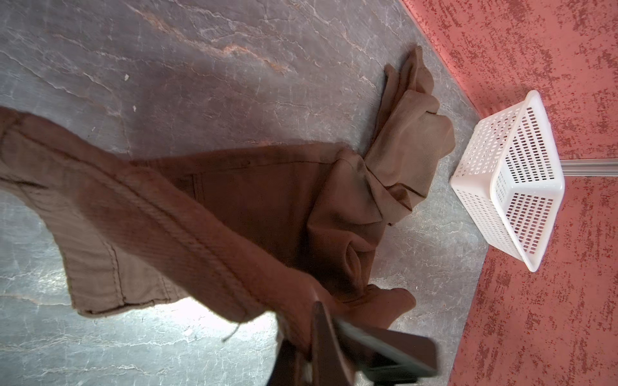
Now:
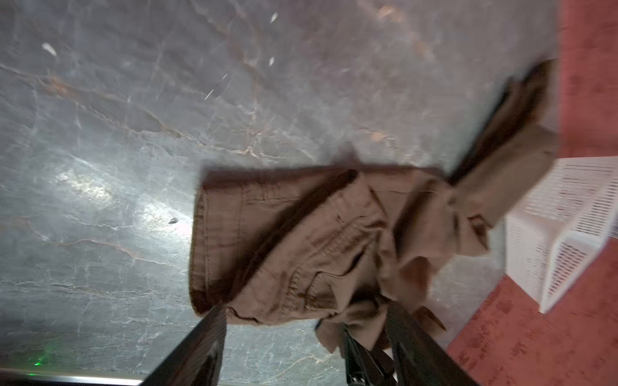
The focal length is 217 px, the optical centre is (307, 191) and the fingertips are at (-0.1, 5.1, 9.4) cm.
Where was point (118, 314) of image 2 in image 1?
[31, 367]
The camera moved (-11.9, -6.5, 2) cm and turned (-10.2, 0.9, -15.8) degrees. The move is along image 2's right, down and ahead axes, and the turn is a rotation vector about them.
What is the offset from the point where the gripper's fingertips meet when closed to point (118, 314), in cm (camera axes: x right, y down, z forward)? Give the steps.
Same point in image 1: (31, 367)
Lens distortion: small
With the camera's turn undone = (31, 367) rotated by (10.2, -0.9, 15.8) degrees = (17, 241)
Parallax in x = 17 - 118 = -101 px
Pixels from centre = 17 - 307 = -290 px
Depth = (focal length * move right - pixels from centre * move ahead) / parallax = (217 * (-11.9) - (-290) * 2) / (-101) = (-2582.3 - (-580)) / (-101) = -2002.3 / (-101) = 19.8 cm
Right of the camera ~ -17.3 cm
Down from the camera ~ 10.5 cm
From the fingertips = (right, down, depth) - fingertips = (-17.3, 10.5, 19.8) - (-0.1, 5.1, 9.4) = (-17.2, 5.4, 10.4) cm
Would the fingertips close on that exact spot? no
